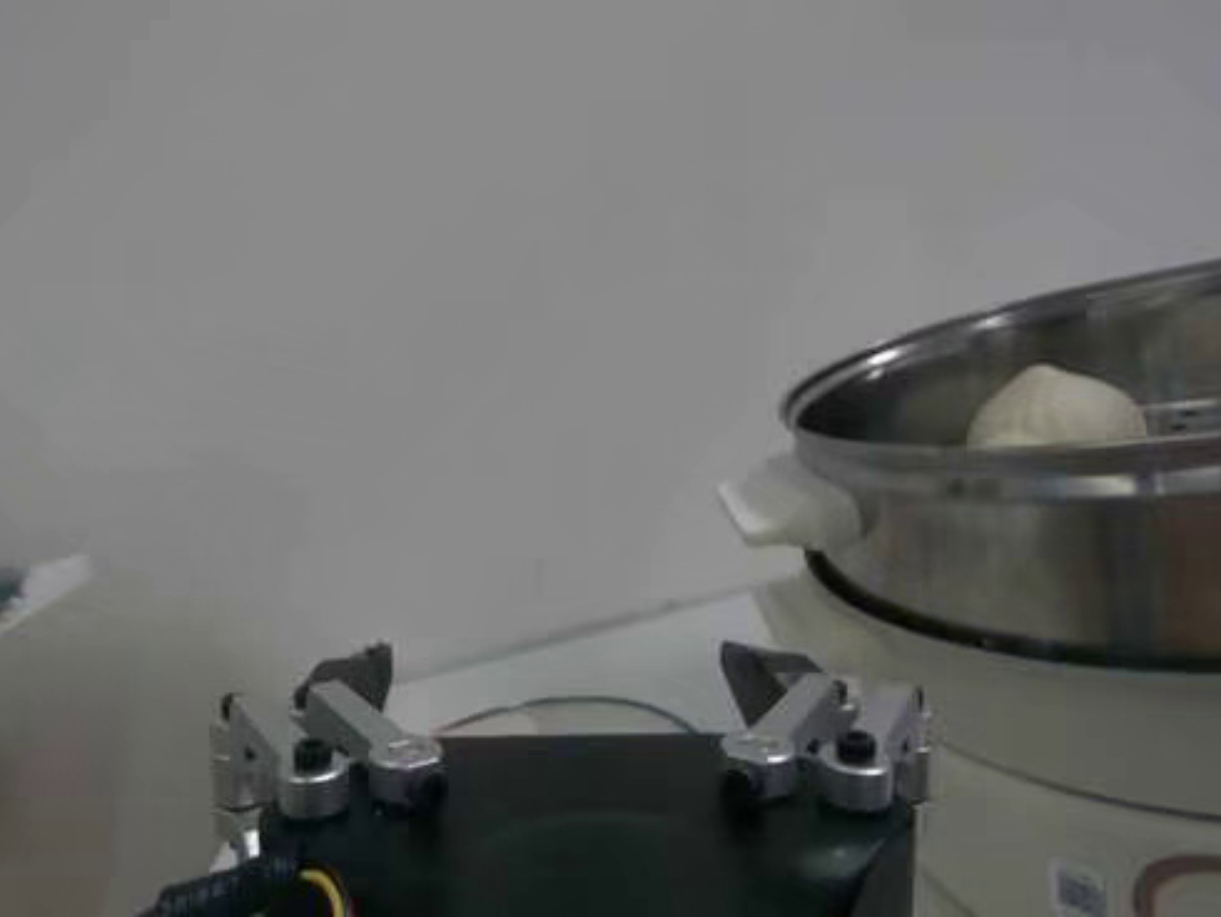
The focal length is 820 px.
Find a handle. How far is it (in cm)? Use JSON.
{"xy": [788, 507], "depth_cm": 33.0}
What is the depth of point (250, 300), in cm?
68.4
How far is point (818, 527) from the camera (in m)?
0.322
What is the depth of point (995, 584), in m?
0.270
